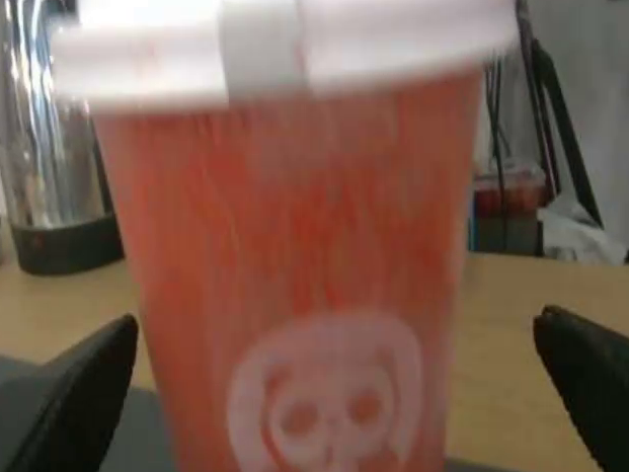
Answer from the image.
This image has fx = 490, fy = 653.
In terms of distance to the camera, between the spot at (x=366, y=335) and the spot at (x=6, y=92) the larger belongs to the spot at (x=6, y=92).
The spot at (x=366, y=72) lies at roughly 2.5 inches from the camera.
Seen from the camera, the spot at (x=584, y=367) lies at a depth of 4.1 inches.
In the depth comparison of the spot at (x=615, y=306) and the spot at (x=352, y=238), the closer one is the spot at (x=352, y=238).
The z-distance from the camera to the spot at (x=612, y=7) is 86.0 inches.
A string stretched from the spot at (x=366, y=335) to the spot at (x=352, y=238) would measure 0.6 inches.
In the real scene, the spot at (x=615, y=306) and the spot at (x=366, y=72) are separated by 15.9 inches, point to point.
